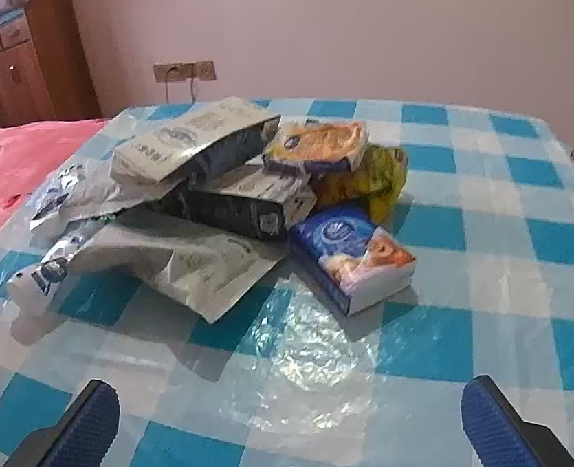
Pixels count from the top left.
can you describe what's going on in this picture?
a loose pile of small boxes and shiny crinkly packets sits on a surface with a blue and white checked pattern. behind it there's a plain pale wall with an outlet, and something wooden stands off to the left. two dark gripper tips poke in at the bottom corners.
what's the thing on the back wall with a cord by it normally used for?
plugging in electrical devices
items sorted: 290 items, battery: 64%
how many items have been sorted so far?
290 items
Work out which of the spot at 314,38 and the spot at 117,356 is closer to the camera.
The spot at 117,356.
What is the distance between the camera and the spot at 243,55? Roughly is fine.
Approx. 1.63 metres.
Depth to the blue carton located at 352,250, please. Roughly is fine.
Approx. 0.27 metres.
